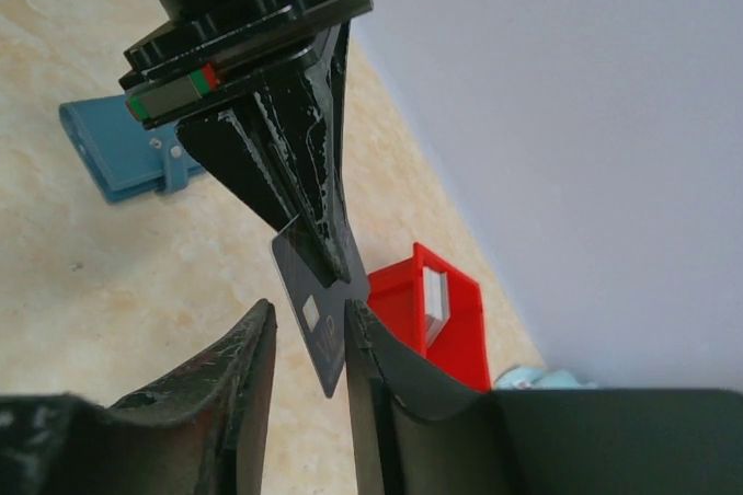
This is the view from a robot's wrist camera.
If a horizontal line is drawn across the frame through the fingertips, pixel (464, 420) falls below it.
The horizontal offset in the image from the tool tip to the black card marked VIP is 0.002 m to the right.
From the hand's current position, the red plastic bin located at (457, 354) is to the right.
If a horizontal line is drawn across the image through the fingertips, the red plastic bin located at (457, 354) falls below it.
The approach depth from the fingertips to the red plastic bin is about 0.159 m.
